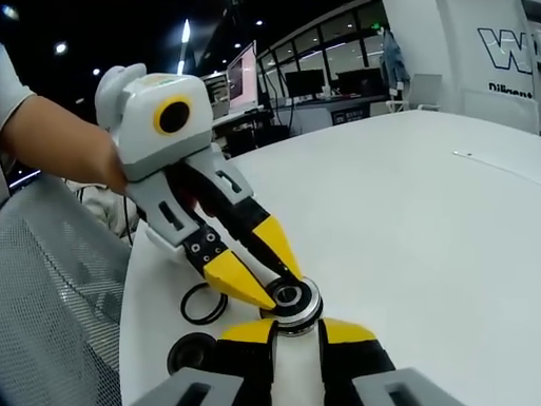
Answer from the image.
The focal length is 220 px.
| sensor-to-spot at <302, 382> distance | 3.8 inches |
| sensor-to-spot at <316, 157> distance | 17.8 inches |
| sensor-to-spot at <139, 363> distance | 4.8 inches |
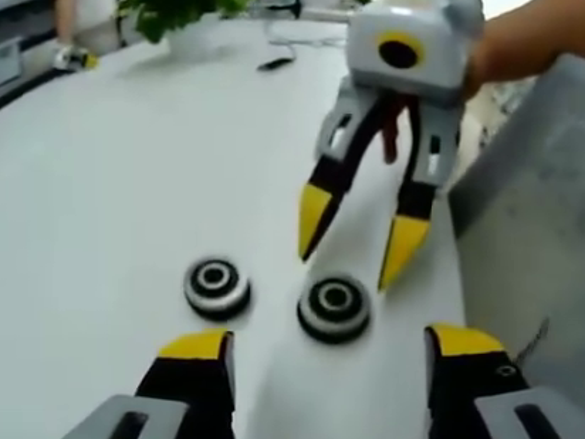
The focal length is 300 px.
| sensor-to-spot at <199, 9> distance | 23.3 inches |
| sensor-to-spot at <114, 4> distance | 36.4 inches |
| sensor-to-spot at <540, 286> distance | 6.4 inches |
